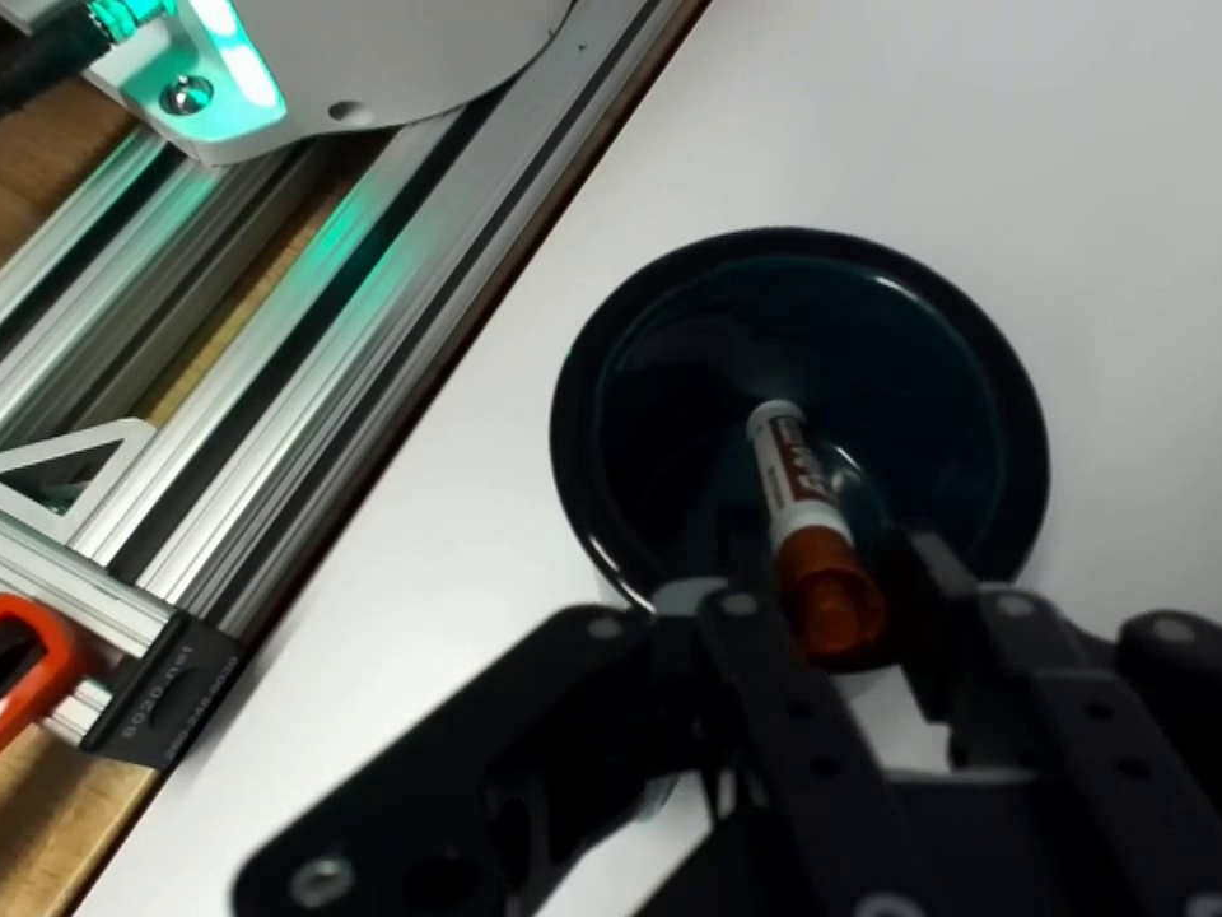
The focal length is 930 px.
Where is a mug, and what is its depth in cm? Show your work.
Position in the image: (582, 420)
Opposite edges: (550, 426), (1035, 393)
Span in pixels = sqrt((1035 - 550)^2 + (426 - 393)^2) = 486 px
Physical span ≈ 10.3 cm
Depth = focal length * physical span / span in pixels = 930 * 10.3 / 486 = 19.7 cm
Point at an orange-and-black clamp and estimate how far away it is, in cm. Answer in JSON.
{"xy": [10, 688], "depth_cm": 21.7}
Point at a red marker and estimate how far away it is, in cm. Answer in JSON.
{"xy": [806, 489], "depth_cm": 20.1}
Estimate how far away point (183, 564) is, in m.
0.24
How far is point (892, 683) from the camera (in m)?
0.26
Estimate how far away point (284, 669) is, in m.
0.27
